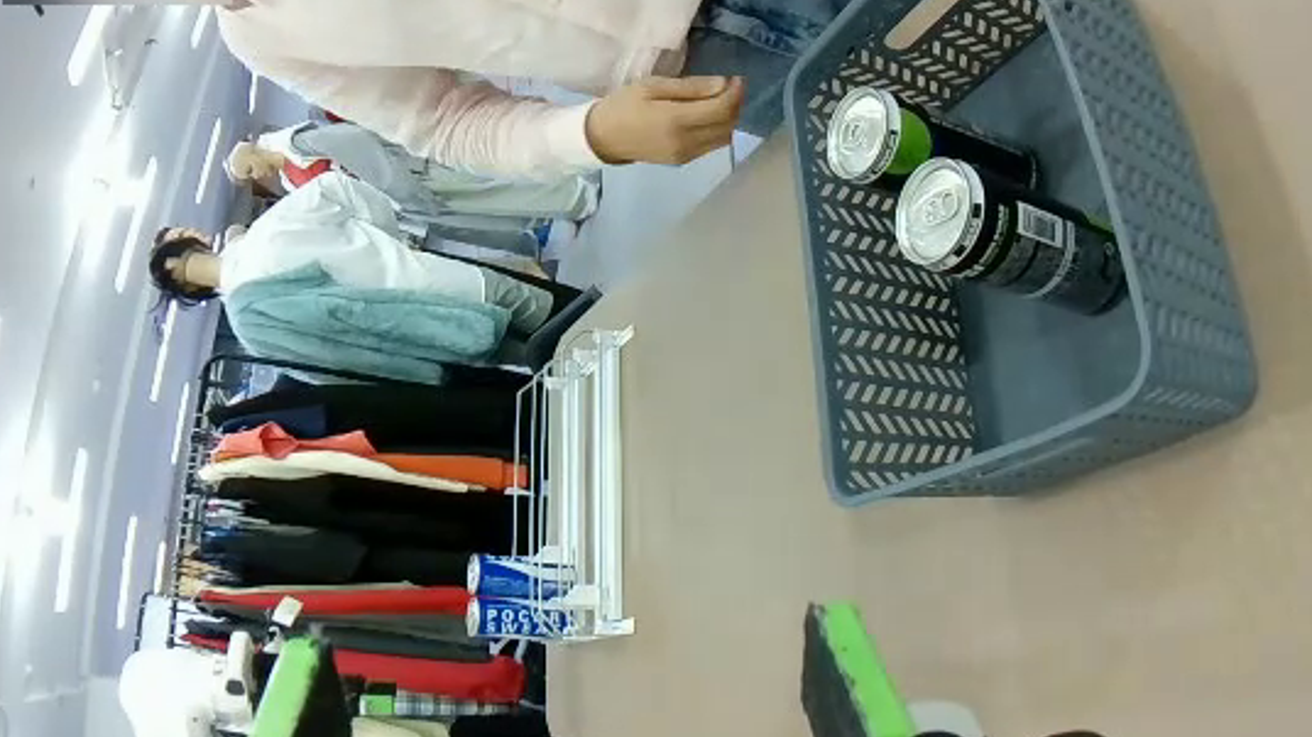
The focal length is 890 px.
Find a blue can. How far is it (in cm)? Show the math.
Location: (490, 576)
Endpoints: (468, 574), (570, 581)
Apparent size = √((570 - 468)² + (581 - 574)²) = 102 px
Actual size ≈ 13.2 cm
Depth = focal length × actual size / apparent size = 890 × 13.2 / 102 = 115.2 cm
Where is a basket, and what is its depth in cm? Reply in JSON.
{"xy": [960, 388], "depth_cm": 53.6}
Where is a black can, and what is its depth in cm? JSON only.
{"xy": [970, 224], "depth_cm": 41.7}
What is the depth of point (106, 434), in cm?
391.9
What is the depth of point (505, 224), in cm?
305.7
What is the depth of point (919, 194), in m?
0.453
